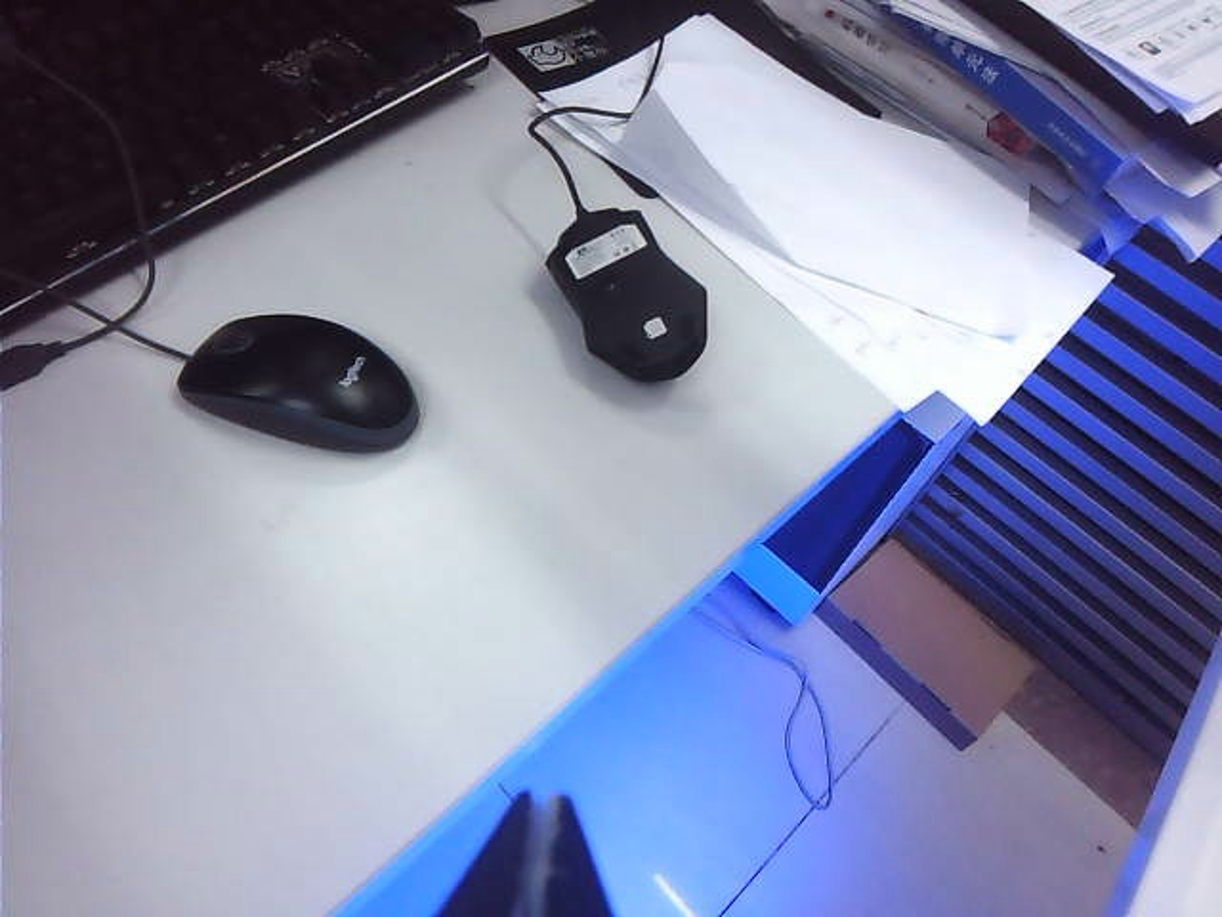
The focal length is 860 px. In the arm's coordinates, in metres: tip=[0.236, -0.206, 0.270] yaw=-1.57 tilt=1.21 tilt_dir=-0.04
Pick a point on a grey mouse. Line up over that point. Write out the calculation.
Grey mouse: pixel (298, 381)
Spot straight below the gripper: below the image
Error right in the image ≈ -0.123 m
Error up in the image ≈ 0.251 m
Image right, in the arm's axes = (cos(yaw), sin(yaw)) = (cos(-1.57), sin(-1.57)) = (0.001, -1.000)
Image up, in the arm's axes = (-sin(yaw), cos(yaw)) = (1.000, 0.001)
Move = error right · image right + error up · image up = -0.123 · (0.001, -1.000) + 0.251 · (1.000, 0.001) = (0.251, 0.123) m
Target = tip + move = (0.236, -0.206) + (0.251, 0.123) = (0.487, -0.083) m
Distance to move = √(0.251² + 0.123²) = 0.280 m
Lined up to begin with (within 0.02 m)? 0.280 ≥ 0.02, so no
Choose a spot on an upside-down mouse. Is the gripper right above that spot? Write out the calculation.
Upside-down mouse: pixel (629, 291)
Spot straight below the gripper: below the image
Error right in the image ≈ 0.028 m
Error up in the image ≈ 0.340 m
Image right, in the arm's axes = (cos(yaw), sin(yaw)) = (cos(-1.57), sin(-1.57)) = (0.001, -1.000)
Image up, in the arm's axes = (-sin(yaw), cos(yaw)) = (1.000, 0.001)
Move = error right · image right + error up · image up = 0.028 · (0.001, -1.000) + 0.340 · (1.000, 0.001) = (0.340, -0.028) m
Target = tip + move = (0.236, -0.206) + (0.340, -0.028) = (0.576, -0.234) m
Distance to move = √(0.340² + (-0.028)²) = 0.341 m
Lined up (within 0.02 m)? 0.341 ≥ 0.02, so no
